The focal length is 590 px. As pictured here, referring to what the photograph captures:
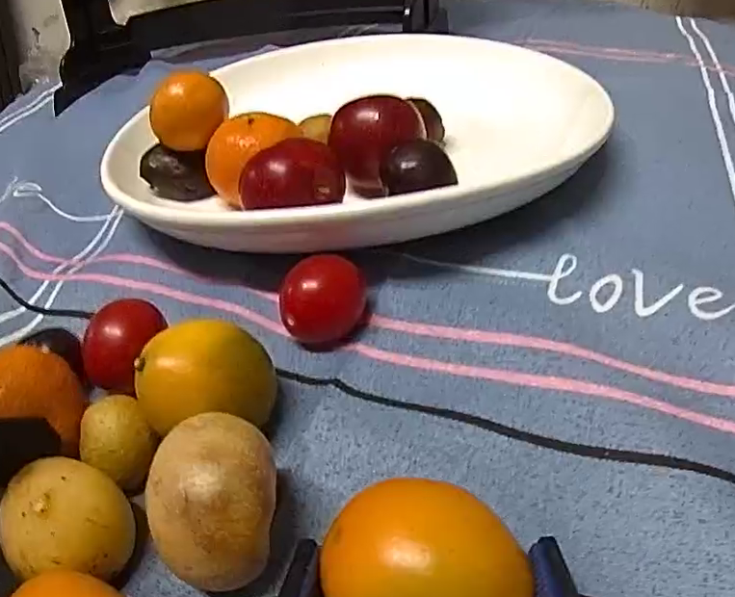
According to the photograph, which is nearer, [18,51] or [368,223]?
[368,223]

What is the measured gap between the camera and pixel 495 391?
0.17 m

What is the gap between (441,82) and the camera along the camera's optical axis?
0.35m

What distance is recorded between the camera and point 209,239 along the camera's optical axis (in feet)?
0.71

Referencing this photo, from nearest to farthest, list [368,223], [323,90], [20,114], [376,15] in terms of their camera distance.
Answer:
[368,223] < [323,90] < [376,15] < [20,114]

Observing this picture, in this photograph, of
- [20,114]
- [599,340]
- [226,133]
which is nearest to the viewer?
[599,340]

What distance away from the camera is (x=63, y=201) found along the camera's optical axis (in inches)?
12.86

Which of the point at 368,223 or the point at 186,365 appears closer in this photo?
the point at 186,365

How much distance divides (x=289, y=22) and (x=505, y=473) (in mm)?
458

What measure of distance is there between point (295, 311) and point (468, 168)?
12.6cm

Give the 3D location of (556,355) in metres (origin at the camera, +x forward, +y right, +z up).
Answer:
(0.175, 0.058, -0.017)

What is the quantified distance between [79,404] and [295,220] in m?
0.09

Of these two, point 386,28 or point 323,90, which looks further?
point 386,28

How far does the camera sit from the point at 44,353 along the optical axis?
0.536ft

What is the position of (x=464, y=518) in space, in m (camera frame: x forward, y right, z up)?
(0.101, 0.017, -0.040)

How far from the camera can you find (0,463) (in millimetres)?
129

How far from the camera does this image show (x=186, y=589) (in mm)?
132

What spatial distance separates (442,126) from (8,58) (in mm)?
1586

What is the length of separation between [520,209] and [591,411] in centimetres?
11.1

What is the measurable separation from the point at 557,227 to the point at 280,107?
0.690 feet

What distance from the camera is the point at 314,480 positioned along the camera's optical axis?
154 millimetres

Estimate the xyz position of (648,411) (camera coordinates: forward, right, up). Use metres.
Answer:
(0.151, 0.079, -0.030)

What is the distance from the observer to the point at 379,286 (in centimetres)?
21.6
